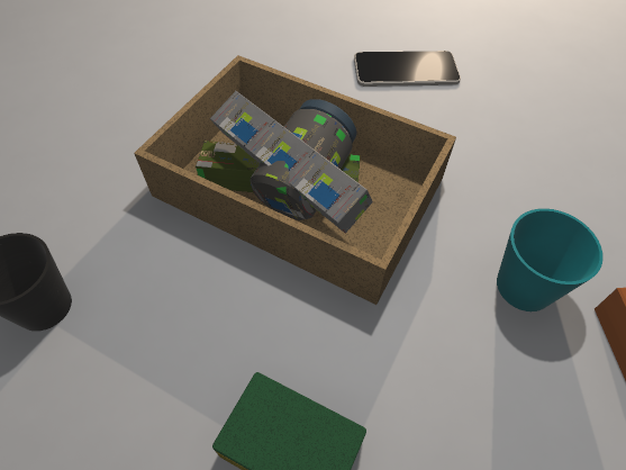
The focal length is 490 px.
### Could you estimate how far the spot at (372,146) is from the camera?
It's 24.5 in away.

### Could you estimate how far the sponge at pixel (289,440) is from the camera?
It's 16.1 in away.

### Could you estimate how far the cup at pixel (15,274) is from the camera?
It's 19.6 in away.

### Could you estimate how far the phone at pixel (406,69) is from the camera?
It's 28.6 in away.

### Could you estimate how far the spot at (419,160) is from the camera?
It's 23.6 in away.

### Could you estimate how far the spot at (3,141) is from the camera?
It's 25.5 in away.

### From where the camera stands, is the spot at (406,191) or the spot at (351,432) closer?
The spot at (351,432) is in front.

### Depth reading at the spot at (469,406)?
The camera is 18.1 in from the spot at (469,406).

